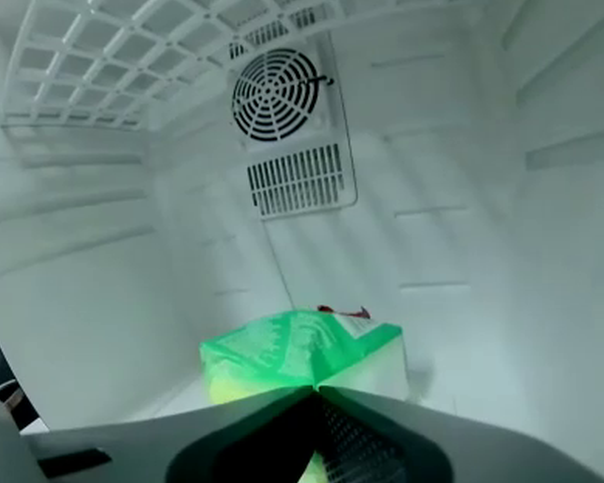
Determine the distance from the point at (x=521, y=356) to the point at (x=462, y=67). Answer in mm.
225
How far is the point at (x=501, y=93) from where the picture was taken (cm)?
10.7
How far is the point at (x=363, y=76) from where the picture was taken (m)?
0.147
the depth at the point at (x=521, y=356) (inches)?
5.2
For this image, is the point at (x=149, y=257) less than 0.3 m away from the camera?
yes
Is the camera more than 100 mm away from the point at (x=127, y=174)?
yes
